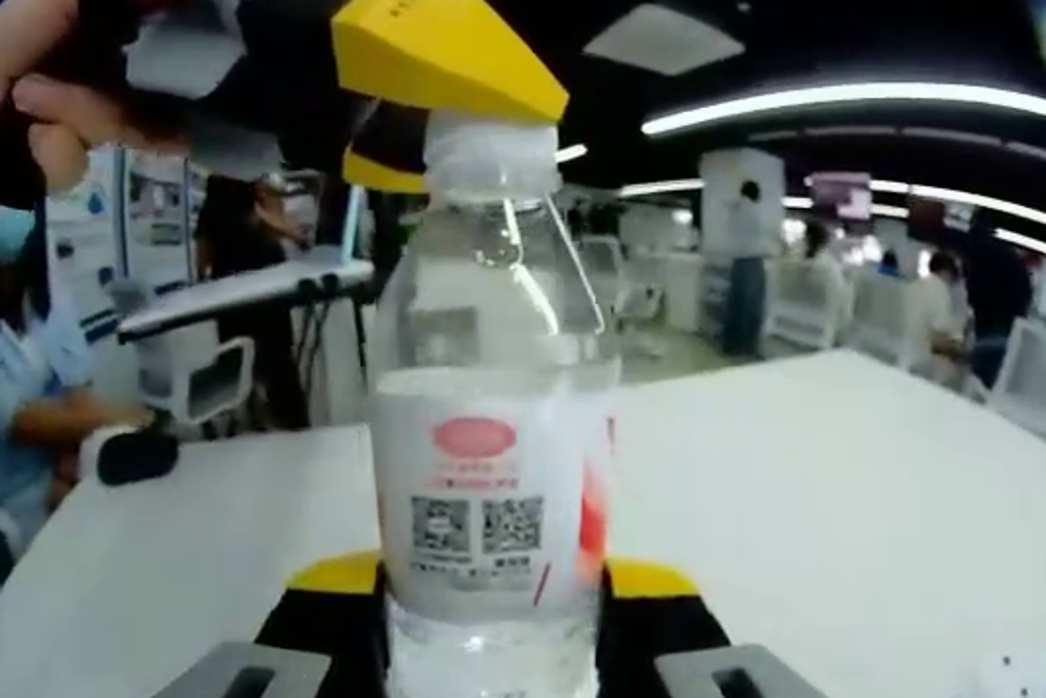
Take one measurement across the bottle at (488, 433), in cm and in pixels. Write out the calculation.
Physical span ≈ 4.8 cm
Opposite edges: (371, 424), (609, 443)
Apparent span = √((609 − 371)² + (443 − 424)²) = 239 px
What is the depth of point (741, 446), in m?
0.32
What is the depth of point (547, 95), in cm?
6.5
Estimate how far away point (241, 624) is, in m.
0.16
